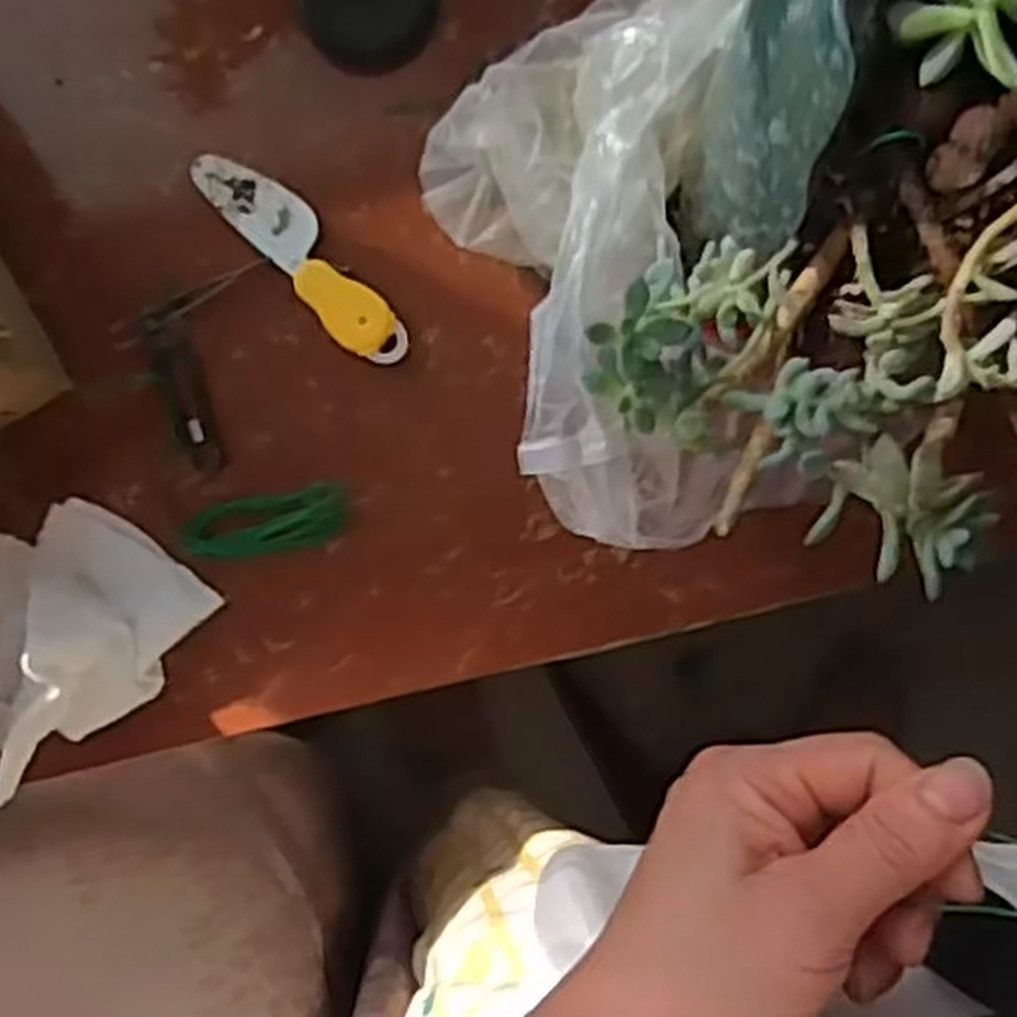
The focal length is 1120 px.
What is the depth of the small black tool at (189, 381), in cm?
53.1
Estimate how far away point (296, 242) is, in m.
0.520
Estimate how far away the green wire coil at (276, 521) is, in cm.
53.0
